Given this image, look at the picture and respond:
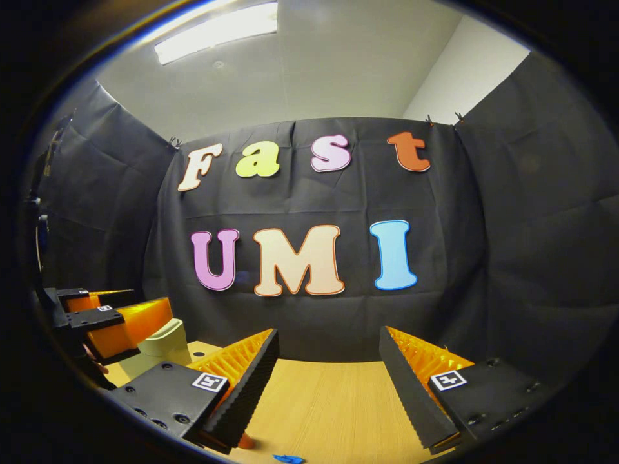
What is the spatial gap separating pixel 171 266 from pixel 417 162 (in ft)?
4.382

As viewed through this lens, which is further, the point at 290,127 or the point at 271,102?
the point at 271,102

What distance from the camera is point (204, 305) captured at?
82.4cm

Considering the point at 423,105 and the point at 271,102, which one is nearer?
the point at 423,105

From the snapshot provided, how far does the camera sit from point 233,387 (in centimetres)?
6.4

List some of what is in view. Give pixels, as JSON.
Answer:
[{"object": "blue scrap", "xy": [289, 459]}]

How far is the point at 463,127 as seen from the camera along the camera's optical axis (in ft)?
2.597

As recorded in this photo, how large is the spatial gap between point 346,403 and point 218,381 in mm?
586

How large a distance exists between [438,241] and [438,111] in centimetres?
123.7

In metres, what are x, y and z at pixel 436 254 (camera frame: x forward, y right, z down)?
(0.686, 0.470, 0.086)

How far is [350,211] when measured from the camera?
0.814 m

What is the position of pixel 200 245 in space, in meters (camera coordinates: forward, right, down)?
(0.900, -0.509, 0.060)

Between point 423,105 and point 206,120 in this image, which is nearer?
point 423,105

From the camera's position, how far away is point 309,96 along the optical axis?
6.045 ft

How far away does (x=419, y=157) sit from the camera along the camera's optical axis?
84.8 centimetres

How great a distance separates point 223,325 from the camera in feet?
2.594

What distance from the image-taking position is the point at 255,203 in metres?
0.913

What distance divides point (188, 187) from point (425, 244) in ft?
4.038
